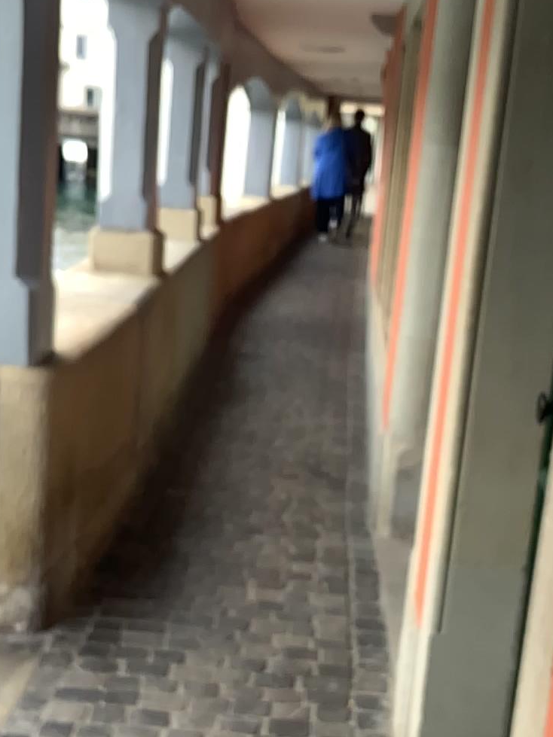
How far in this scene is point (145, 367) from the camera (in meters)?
4.75

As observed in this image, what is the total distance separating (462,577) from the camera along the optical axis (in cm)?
242

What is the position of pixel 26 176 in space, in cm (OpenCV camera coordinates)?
(-63, -48, 314)

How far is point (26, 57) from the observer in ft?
10.0

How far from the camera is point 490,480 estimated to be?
7.75 ft

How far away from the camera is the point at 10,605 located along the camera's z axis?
10.9 ft

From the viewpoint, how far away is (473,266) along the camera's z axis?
2.35 metres

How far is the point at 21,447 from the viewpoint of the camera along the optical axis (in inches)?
127

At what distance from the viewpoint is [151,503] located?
4.57m

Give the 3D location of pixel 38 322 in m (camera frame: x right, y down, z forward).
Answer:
(-0.63, -0.12, 3.25)

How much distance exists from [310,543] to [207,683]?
115cm

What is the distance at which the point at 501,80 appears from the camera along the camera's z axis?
2348 millimetres

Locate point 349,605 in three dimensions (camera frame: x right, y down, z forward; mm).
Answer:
(220, 715, 3625)
